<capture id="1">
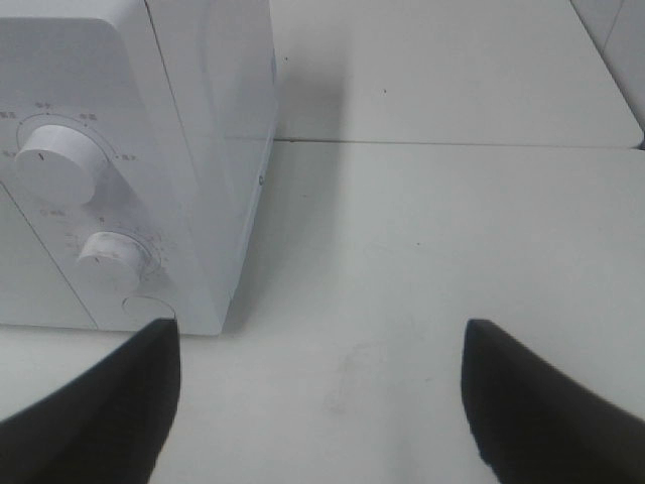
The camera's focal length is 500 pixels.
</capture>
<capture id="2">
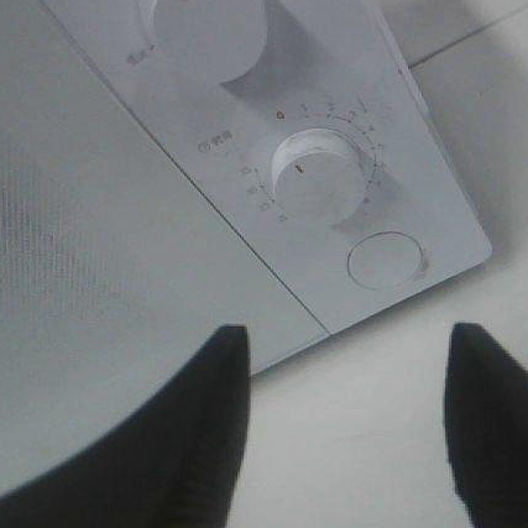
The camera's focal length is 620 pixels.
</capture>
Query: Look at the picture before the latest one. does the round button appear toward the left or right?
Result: left
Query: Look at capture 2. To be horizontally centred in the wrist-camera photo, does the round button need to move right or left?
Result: left
